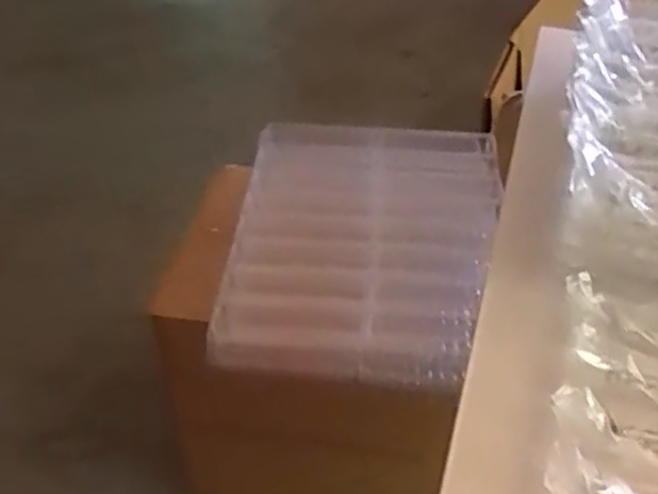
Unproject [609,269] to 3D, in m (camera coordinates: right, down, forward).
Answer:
(0.230, 0.019, 0.588)

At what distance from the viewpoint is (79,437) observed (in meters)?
1.32

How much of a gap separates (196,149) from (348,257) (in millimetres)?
1135

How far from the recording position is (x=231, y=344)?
76.5 cm

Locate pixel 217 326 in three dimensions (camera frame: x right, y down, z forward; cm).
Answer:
(-11.5, 8.2, 75.8)

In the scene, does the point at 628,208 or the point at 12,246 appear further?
the point at 12,246

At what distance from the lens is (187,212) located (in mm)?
1778

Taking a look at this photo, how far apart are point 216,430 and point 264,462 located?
0.09 metres

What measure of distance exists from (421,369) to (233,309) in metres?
0.22

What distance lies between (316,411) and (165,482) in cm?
29.0

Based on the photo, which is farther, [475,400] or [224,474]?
[224,474]

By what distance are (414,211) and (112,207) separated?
1.07m

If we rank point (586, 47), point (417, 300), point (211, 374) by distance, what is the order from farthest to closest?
point (211, 374)
point (417, 300)
point (586, 47)

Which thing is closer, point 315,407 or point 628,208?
point 628,208

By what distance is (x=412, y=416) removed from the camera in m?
1.07

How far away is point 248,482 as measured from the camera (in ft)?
3.80

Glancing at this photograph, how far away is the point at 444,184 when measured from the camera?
37.77 inches

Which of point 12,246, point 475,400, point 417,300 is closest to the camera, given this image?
point 475,400

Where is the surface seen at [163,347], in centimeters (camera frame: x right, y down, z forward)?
(-23.3, 14.2, 103.2)

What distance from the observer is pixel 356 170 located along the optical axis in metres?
0.97

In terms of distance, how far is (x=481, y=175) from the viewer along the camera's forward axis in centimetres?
97.3

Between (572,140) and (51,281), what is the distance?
158.1 cm

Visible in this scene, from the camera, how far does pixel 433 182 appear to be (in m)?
0.96
